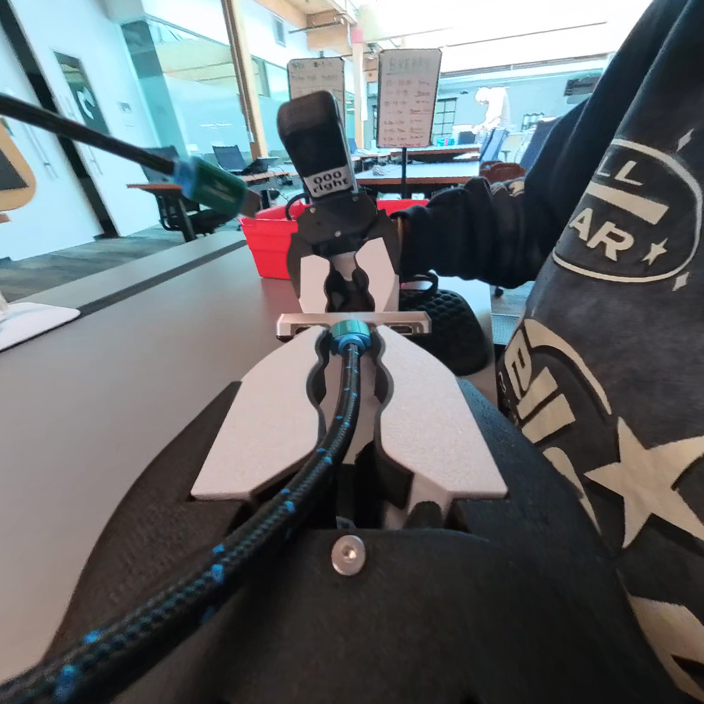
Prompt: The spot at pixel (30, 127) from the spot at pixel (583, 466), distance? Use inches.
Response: 220.6in

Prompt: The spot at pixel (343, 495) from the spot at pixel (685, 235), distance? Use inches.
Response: 8.0in

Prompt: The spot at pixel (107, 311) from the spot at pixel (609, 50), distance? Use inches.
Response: 276.7in

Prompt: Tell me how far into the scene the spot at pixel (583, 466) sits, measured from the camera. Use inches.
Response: 5.8in

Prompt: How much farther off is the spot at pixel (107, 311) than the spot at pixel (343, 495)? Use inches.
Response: 10.8in

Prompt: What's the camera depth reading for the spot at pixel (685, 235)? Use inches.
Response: 4.8in

